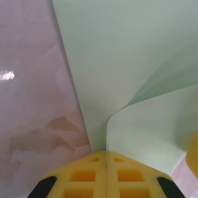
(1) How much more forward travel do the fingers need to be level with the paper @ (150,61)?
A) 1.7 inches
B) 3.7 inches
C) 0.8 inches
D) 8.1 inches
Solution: C
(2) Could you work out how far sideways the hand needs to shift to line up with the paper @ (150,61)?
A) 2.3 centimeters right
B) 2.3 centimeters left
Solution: A
